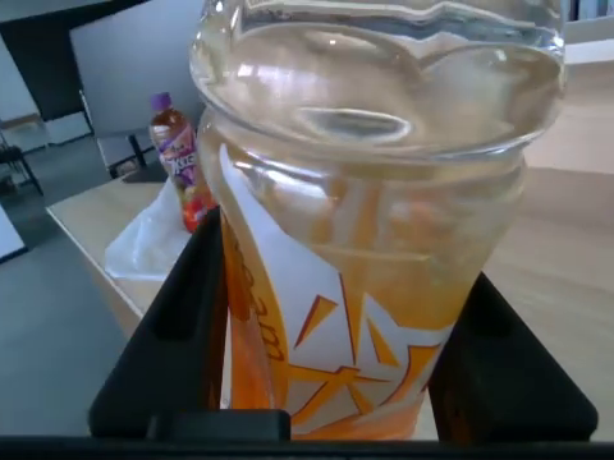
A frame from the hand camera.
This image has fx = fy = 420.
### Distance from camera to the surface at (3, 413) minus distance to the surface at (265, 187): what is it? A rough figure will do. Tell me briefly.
Roughly 59 inches.

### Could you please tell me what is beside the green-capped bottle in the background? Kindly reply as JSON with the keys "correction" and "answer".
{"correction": "The cap of the bottle in the background is purple, not green.", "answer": "A white plastic bag is beside it."}

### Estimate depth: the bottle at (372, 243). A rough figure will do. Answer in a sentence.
It's 3 inches away.

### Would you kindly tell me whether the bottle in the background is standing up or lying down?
The bottle in the background is standing upright.

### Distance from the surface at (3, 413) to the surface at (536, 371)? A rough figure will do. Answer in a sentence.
The distance is about 81 inches.

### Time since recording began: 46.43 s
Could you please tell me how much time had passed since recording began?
46.43 s had passed since recording began.

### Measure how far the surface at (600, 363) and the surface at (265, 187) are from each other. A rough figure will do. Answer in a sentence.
They're about 13 inches apart.

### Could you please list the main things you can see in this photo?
I can see a clear container with an orange and white label between dark gripper fingers, a bottle with a purple cap, a white plastic bag, a light wooden tabletop and a grey floor.

